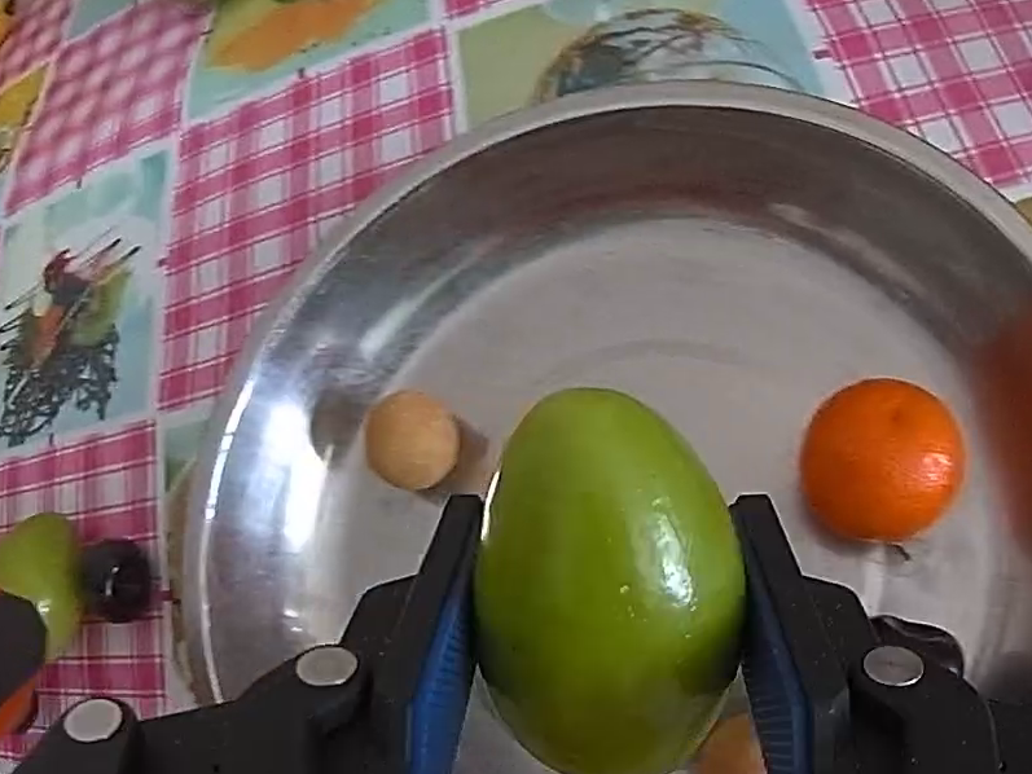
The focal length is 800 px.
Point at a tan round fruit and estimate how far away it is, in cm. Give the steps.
Position in the image: (409, 442)
Edges: (365, 423), (462, 458)
Span in pixels = sqrt((462 - 365)**2 + (458 - 423)**2) = 103 px
Physical span ~ 2.7 cm
Depth = focal length * physical span / span in pixels = 800 * 2.7 / 103 = 21.0 cm
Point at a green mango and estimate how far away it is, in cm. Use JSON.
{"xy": [609, 583], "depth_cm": 8.8}
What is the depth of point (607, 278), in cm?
22.1
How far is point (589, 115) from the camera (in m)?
0.207
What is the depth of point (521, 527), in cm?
9.4
